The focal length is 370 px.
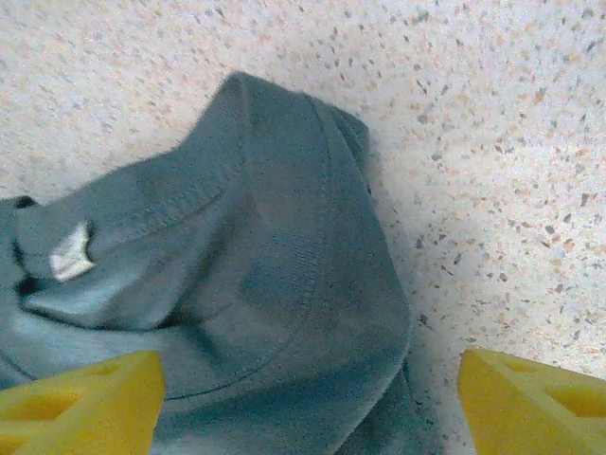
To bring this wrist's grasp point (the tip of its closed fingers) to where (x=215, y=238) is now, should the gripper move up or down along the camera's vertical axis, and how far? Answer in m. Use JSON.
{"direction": "up", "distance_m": 0.032}

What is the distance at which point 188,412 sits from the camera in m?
0.140

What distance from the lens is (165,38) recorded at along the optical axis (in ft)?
0.672

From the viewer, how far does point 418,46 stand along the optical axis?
0.158m

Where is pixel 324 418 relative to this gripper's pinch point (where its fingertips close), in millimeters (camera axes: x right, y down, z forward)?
(6, 33, 40)

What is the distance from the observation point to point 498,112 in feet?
0.481

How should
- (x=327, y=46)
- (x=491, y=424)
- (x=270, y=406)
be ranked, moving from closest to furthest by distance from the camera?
(x=491, y=424)
(x=270, y=406)
(x=327, y=46)

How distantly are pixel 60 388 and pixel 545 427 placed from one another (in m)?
0.089

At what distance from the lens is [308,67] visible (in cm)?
17.5

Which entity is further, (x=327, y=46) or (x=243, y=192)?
(x=327, y=46)

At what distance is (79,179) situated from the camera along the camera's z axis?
0.733 feet

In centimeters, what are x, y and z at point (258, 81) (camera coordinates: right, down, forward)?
(-1.8, -5.8, 14.4)

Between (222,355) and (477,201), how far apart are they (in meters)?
0.117

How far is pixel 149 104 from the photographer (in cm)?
20.7

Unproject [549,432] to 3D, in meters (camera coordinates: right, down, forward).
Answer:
(0.041, 0.033, 0.061)

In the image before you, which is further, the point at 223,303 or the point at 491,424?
the point at 223,303

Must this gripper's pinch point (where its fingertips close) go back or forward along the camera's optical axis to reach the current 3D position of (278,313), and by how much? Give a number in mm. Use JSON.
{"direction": "forward", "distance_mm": 42}

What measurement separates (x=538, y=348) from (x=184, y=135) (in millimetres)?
190

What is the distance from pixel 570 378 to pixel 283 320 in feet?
0.283

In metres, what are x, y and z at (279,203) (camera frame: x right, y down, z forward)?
(-0.009, -0.010, 0.137)

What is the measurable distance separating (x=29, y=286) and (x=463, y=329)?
19.0cm

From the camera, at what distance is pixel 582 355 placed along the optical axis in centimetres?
13.4

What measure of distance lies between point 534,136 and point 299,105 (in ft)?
0.300

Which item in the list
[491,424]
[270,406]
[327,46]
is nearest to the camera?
[491,424]

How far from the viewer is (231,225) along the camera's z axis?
142 millimetres

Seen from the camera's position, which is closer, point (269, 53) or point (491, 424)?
point (491, 424)

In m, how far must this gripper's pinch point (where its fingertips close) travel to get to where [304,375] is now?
0.047
